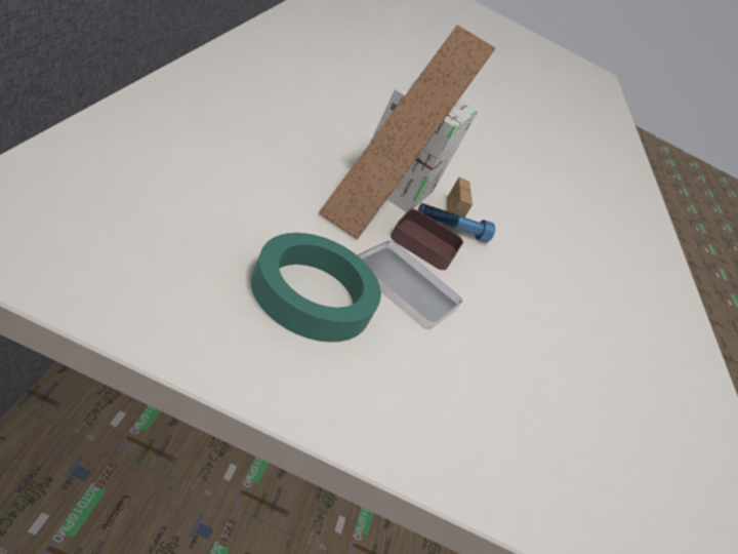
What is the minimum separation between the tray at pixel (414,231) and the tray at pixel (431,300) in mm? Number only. 17
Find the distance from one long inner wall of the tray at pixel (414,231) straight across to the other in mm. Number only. 54
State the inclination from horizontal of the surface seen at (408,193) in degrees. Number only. 90
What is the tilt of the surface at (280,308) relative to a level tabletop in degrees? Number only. 90
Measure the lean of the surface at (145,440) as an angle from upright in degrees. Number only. 90
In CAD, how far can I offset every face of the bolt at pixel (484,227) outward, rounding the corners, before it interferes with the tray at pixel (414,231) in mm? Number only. 6
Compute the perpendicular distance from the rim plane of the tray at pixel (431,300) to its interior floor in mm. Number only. 8
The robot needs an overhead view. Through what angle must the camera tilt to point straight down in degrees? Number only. 55
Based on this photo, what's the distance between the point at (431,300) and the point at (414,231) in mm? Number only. 112
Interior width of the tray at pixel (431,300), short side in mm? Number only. 63
